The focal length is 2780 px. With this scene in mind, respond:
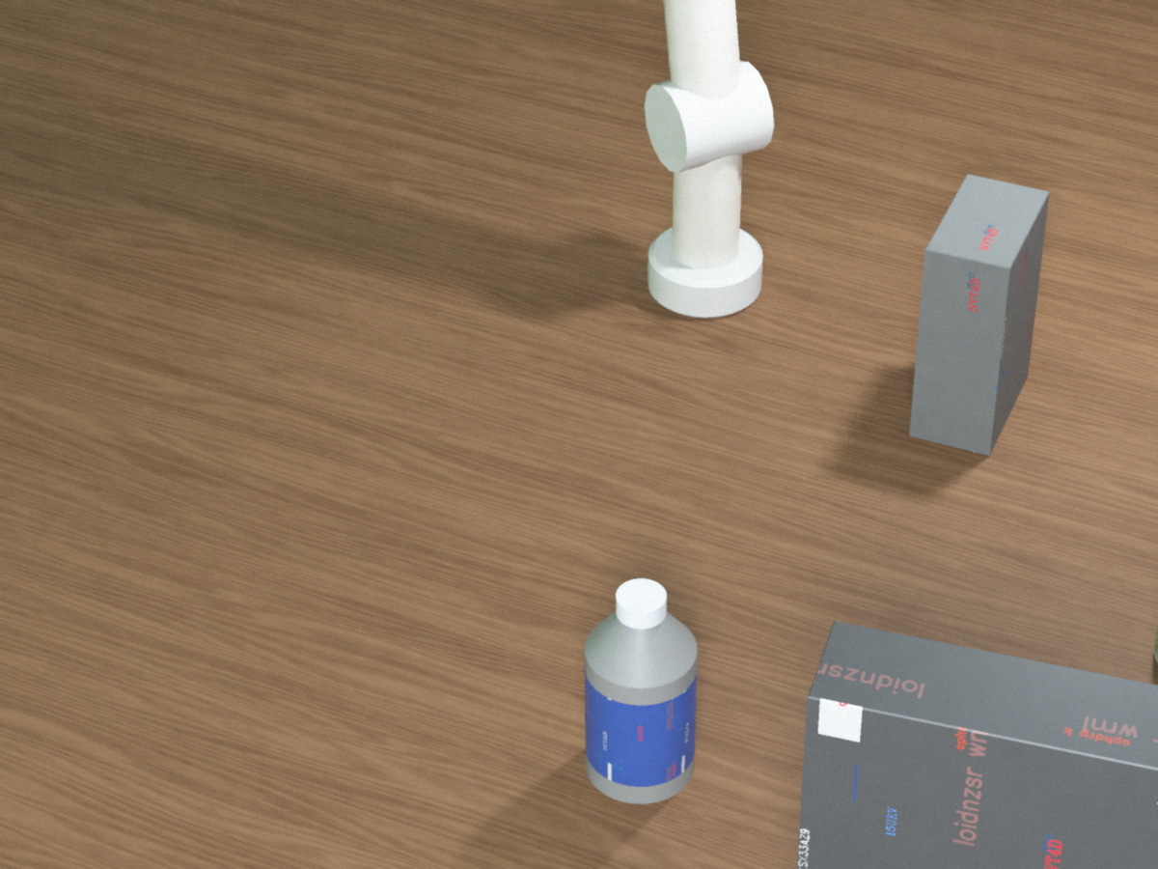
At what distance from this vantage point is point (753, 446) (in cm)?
198.2

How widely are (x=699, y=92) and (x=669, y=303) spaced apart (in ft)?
0.589

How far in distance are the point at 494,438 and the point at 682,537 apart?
0.171 metres

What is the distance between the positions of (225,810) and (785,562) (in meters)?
0.424

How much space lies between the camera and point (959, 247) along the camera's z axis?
188.7 centimetres

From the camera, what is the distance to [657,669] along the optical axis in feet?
5.413

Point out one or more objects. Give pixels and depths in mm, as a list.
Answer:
- bottle (640, 698): 1654 mm

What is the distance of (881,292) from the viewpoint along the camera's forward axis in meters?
2.127

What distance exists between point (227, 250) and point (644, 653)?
2.211 ft

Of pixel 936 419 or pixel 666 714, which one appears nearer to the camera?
pixel 666 714

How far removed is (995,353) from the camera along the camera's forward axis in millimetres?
1915

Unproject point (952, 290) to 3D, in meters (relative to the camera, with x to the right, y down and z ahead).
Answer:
(0.256, -0.099, 1.898)

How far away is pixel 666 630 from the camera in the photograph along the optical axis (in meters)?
1.655

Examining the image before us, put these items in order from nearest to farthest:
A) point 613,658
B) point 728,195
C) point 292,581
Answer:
1. point 613,658
2. point 292,581
3. point 728,195

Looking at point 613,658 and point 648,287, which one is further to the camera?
point 648,287

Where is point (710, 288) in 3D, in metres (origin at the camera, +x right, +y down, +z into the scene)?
(0.099, -0.110, 2.081)

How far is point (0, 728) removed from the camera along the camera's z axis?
1767 mm

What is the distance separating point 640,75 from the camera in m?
2.376
